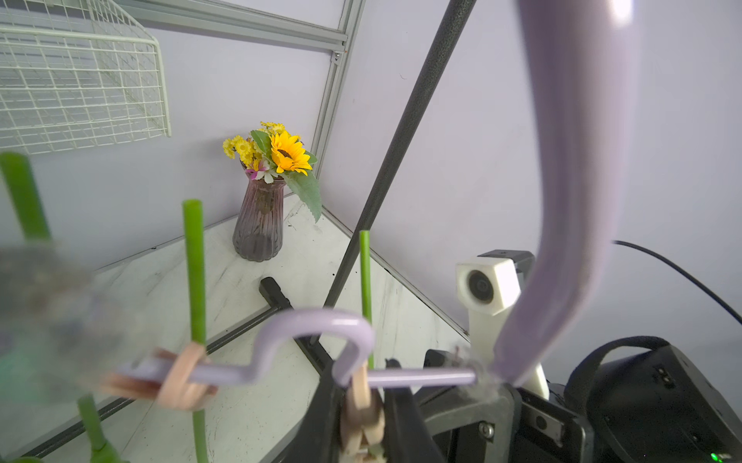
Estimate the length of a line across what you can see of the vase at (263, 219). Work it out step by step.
True size ≈ 8.7 cm
Opposite edges: (238, 218), (282, 220)
Size in the image = √((282 − 238)² + (220 − 218)²) = 44 px
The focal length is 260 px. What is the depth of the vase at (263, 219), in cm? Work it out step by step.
Depth = focal length × true size ÷ size in the image = 260 × 8.7 ÷ 44 = 51.4 cm
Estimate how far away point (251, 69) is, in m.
0.477
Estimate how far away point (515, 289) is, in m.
0.164
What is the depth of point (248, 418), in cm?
38.6
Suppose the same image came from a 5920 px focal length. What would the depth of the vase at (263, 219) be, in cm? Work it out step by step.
Depth = focal length × true size ÷ size in the image = 5920 × 8.7 ÷ 44 = 1170.5 cm
